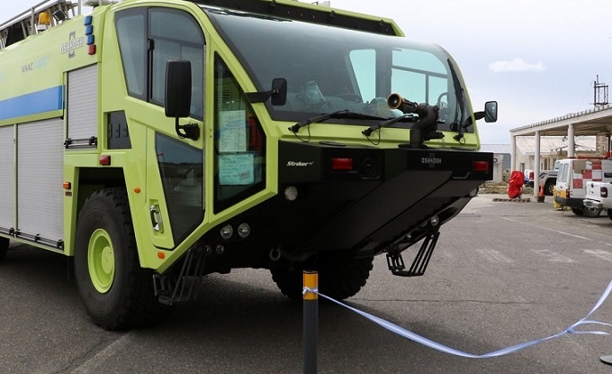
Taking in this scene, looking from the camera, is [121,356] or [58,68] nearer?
[121,356]

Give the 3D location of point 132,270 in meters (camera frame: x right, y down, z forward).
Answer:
(-1.38, 0.67, 5.55)

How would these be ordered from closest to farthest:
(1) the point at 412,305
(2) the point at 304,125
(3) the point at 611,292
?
(2) the point at 304,125 < (1) the point at 412,305 < (3) the point at 611,292

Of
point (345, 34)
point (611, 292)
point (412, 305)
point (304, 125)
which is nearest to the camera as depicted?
point (304, 125)

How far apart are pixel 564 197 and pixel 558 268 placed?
12521mm

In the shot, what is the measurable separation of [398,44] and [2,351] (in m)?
4.01

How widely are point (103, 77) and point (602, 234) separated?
1425 centimetres

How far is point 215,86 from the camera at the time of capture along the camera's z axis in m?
4.80

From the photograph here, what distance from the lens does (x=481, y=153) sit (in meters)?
5.55

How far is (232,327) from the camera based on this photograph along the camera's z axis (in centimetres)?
629

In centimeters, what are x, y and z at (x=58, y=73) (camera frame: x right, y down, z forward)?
(-241, -111, 671)

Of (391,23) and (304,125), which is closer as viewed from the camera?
(304,125)

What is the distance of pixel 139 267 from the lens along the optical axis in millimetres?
5577

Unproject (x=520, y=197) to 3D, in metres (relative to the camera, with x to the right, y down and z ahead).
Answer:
(9.33, 0.46, 31.80)

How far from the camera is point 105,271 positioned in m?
6.04

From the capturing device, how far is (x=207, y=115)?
15.8 feet

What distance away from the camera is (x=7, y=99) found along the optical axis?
7.86 m

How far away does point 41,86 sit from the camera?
704 centimetres

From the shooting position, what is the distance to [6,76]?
7961 mm

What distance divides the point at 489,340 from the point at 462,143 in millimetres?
1732

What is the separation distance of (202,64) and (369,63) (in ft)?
4.69

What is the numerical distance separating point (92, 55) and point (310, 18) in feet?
6.39

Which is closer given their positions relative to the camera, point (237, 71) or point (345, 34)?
point (237, 71)
